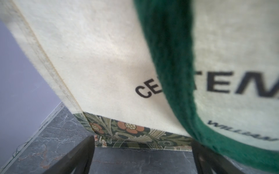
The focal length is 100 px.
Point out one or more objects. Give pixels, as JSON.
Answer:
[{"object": "green handle", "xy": [173, 67]}]

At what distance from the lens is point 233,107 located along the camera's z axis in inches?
2.06

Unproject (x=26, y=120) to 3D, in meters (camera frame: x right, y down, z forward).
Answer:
(-0.250, 0.071, 0.214)

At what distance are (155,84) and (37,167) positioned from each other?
9.21 inches

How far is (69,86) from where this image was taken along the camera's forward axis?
0.264 ft

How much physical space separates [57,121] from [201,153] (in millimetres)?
262

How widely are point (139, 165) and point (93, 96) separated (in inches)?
5.48

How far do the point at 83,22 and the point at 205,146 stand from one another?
4.47 inches

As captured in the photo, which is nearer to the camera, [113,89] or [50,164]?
[113,89]

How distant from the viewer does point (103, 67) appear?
0.063 metres

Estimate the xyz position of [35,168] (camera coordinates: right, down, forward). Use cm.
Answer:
(-16.8, 12.3, 15.5)

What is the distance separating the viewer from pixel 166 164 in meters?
0.158

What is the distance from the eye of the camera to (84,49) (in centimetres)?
5.8

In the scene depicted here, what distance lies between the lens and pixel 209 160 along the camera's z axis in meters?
0.070

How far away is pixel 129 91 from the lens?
7.2 centimetres

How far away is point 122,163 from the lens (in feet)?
0.520

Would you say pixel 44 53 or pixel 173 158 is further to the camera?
pixel 173 158

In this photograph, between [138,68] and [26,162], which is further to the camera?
[26,162]
